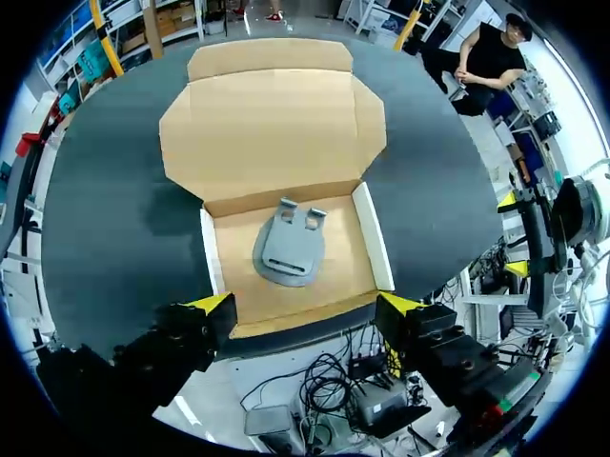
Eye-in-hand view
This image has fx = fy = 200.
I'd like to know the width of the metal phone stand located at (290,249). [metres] 0.083
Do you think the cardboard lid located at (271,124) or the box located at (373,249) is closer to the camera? cardboard lid
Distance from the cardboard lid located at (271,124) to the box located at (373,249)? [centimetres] 19.0
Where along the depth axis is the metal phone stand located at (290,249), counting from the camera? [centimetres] 22.2
